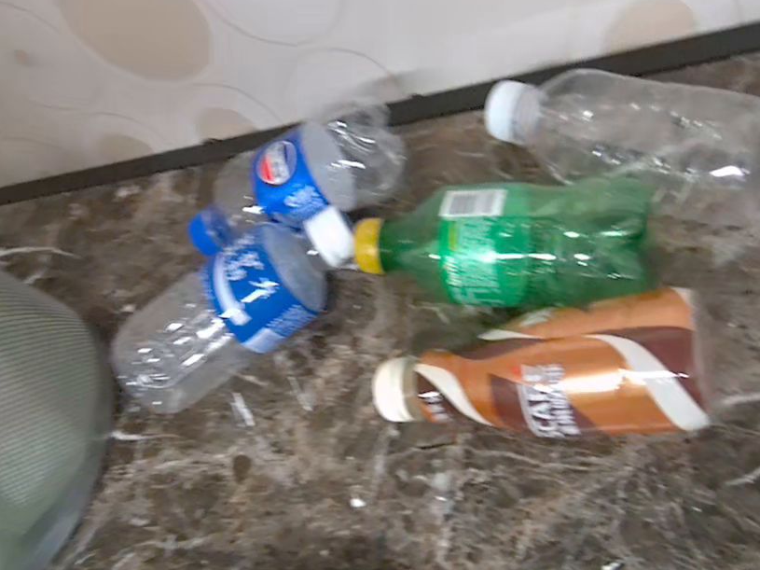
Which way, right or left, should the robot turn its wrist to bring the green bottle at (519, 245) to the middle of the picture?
right

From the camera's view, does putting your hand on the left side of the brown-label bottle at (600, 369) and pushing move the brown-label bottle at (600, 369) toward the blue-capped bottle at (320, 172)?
no

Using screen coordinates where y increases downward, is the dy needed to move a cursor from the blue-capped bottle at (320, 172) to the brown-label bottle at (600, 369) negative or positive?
positive

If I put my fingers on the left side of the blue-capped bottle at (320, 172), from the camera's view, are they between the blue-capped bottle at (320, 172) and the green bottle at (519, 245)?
no

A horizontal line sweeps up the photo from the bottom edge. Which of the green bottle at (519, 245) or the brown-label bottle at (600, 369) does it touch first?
the brown-label bottle

